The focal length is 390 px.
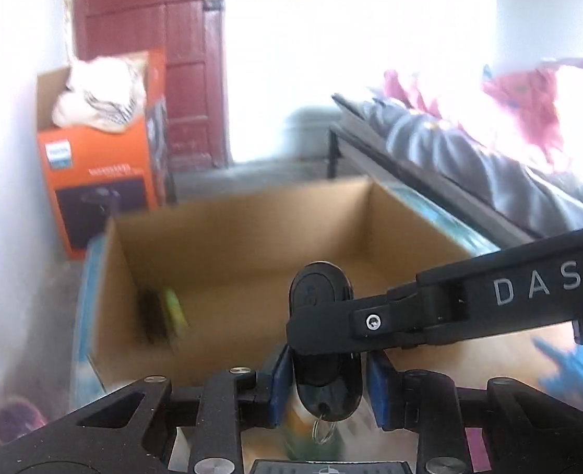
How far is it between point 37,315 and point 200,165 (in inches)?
47.37

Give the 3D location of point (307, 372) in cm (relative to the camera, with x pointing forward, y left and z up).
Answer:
(13.4, -0.5, -4.8)

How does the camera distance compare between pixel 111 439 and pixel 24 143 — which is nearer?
pixel 111 439

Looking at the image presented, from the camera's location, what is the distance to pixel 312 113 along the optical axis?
2057 mm

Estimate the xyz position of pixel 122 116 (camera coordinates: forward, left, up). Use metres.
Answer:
(1.121, 0.540, 0.385)

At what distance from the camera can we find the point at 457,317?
74mm

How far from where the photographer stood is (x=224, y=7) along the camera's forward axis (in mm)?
1677

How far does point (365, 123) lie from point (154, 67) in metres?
0.745

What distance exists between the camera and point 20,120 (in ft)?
3.593

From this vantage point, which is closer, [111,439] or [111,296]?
[111,439]

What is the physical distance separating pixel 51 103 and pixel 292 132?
1286mm

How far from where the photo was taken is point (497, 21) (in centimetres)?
215.3

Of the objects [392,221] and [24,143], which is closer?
[392,221]

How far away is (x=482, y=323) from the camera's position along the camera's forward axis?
69 millimetres

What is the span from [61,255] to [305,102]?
4.627ft

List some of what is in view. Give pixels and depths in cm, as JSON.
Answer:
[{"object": "glossy black oval key fob", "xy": [327, 378], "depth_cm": 13.0}, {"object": "orange carton", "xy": [100, 175], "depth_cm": 120.1}, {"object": "open brown cardboard box", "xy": [246, 253], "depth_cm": 43.8}]

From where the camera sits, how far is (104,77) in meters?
1.199

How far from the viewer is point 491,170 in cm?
64.7
